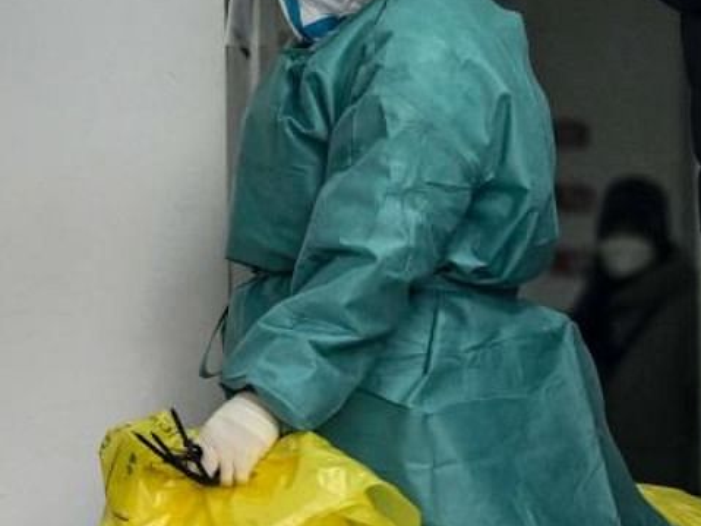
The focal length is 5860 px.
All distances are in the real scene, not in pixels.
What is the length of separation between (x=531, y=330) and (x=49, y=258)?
2.58 feet

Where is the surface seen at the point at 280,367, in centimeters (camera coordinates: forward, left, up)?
(733, 9, -13)

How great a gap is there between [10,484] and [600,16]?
801cm

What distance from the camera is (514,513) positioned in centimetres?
780

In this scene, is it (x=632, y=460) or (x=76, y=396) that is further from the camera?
(x=632, y=460)

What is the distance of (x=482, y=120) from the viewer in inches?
302

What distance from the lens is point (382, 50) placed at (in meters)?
7.75

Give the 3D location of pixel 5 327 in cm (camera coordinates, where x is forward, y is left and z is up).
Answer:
(831, 49, -9)

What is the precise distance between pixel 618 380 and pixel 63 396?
6393 mm

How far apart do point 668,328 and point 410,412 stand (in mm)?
7038

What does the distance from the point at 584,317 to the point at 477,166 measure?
749 centimetres

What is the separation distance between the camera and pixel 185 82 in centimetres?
846

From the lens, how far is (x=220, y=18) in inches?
334

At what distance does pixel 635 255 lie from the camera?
15413mm

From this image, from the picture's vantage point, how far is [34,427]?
27.3 ft

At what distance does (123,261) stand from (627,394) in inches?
244

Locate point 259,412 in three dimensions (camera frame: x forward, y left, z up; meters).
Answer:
(7.34, 0.11, -0.19)

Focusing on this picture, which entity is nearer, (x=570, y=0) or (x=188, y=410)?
(x=188, y=410)

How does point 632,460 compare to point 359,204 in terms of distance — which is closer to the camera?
point 359,204

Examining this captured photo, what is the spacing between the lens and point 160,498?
7.20 meters

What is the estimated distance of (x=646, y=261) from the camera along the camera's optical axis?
15.4 m
